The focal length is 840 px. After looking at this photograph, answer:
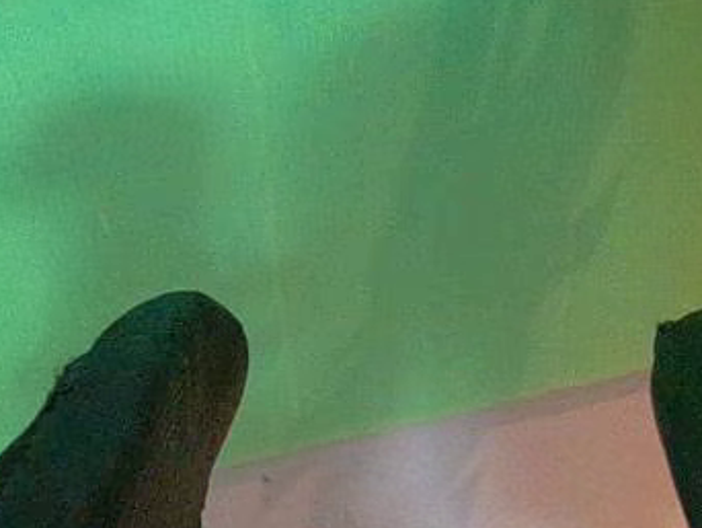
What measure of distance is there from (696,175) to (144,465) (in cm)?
29.6

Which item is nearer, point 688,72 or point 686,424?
point 686,424

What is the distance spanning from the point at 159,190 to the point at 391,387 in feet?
0.426

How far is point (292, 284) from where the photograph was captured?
0.962 ft

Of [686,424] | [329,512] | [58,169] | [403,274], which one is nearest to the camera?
[686,424]

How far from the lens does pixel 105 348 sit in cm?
8.6

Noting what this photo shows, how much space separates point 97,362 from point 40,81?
6.71 inches

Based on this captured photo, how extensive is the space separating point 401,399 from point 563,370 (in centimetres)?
7.5

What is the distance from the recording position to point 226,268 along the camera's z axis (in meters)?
0.282

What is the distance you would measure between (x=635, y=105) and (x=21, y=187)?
20.5cm

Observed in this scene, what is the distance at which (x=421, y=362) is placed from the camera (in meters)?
0.333

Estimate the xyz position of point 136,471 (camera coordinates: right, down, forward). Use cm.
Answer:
(-1.8, 1.7, 6.8)

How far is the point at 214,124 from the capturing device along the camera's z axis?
25.2cm

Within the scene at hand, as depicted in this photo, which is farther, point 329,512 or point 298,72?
point 329,512

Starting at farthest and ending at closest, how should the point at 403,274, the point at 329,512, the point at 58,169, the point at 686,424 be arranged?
the point at 329,512
the point at 403,274
the point at 58,169
the point at 686,424

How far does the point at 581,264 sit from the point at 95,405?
0.278 m

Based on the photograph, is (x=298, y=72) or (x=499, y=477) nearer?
(x=298, y=72)

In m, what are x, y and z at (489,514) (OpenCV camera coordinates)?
(0.069, 0.124, 0.409)

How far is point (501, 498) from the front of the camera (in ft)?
1.325

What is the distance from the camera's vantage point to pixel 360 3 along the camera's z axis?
0.799 feet

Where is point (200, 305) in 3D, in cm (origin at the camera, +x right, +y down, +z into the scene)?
(-1.7, 0.5, 9.6)

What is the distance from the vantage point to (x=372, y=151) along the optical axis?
0.273 meters

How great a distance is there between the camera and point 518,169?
293 millimetres
